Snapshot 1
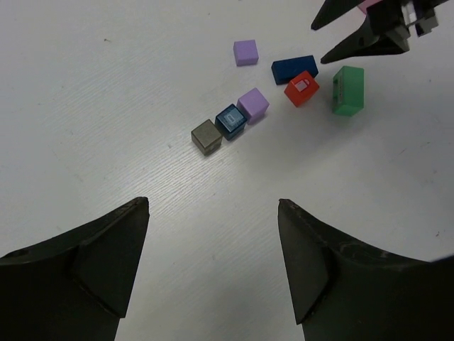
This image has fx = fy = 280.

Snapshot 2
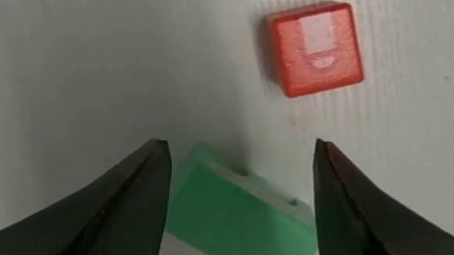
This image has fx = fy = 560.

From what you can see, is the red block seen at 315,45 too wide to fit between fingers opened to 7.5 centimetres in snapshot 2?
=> no
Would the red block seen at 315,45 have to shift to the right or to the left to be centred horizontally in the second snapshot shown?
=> left
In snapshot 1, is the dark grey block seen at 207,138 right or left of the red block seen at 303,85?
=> left
